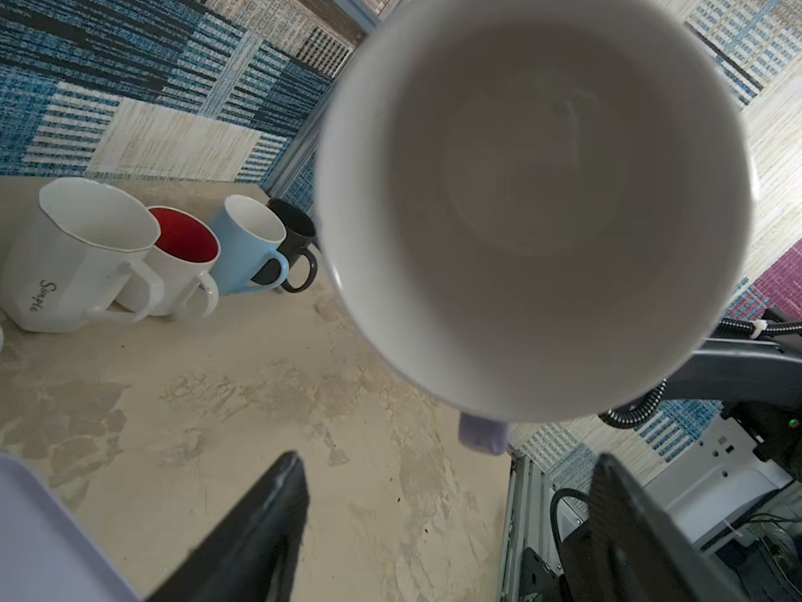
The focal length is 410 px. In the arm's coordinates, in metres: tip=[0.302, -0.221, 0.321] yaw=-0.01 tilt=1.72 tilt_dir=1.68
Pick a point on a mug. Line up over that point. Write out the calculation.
Mug: at (81, 245)
Where the gripper would land: (448, 477)
Error right in the picture ≈ -0.209 m
Error up in the picture ≈ 0.227 m
Picture right, in the arm's axes = (cos(yaw), sin(yaw)) = (cos(-0.01), sin(-0.01)) = (1.000, -0.010)
Picture up, in the arm's axes = (-sin(yaw), cos(yaw)) = (0.010, 1.000)
Move = error right × picture right + error up × picture up = -0.209 × (1.000, -0.010) + 0.227 × (0.010, 1.000) = (-0.207, 0.229) m
New position = tip + move = (0.302, -0.221) + (-0.207, 0.229) = (0.095, 0.008) m
Distance to move = √((-0.207)² + 0.229²) = 0.309 m
Already lined up (within 0.02 m)? 0.309 ≥ 0.02, so no
